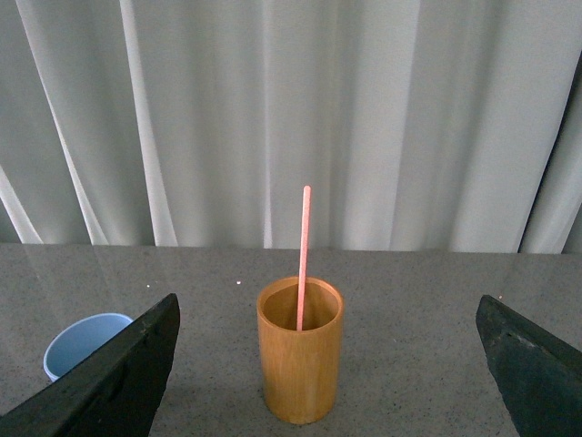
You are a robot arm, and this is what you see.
the cup at [300, 361] distance from fingertips	9 inches
